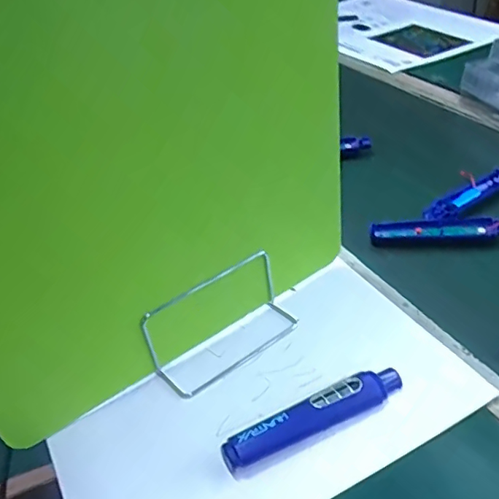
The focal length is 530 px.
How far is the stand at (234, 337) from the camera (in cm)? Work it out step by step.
Edges: (152, 363), (275, 295)
Real size ≈ 14.0 cm
Size in the image = √((275 - 152)² + (363 - 295)²) = 141 px
Depth = focal length · real size / size in the image = 530 · 14.0 / 141 = 52.6 cm
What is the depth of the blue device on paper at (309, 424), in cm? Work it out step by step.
Edges: (224, 461), (399, 374)
Real size ≈ 17.2 cm
Size in the image = √((399 - 224)² + (461 - 374)²) = 195 px
Depth = focal length · real size / size in the image = 530 · 17.2 / 195 = 46.7 cm
